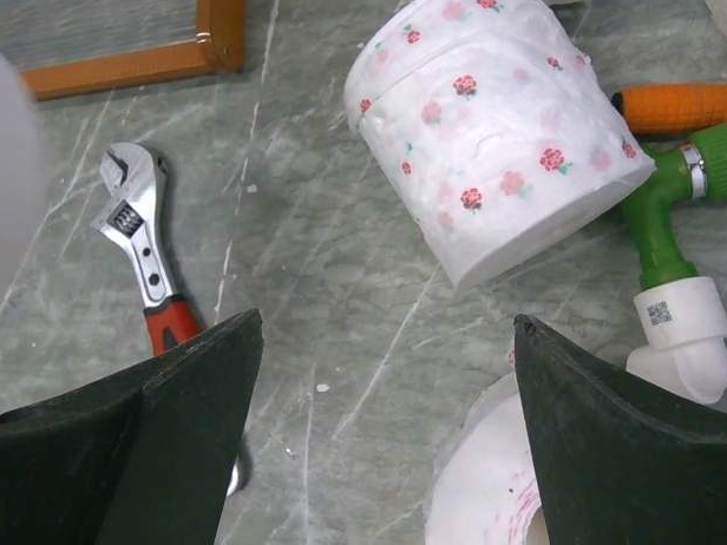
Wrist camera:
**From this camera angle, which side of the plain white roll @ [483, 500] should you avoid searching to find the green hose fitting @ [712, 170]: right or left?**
left

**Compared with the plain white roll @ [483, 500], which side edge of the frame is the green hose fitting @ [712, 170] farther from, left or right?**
left

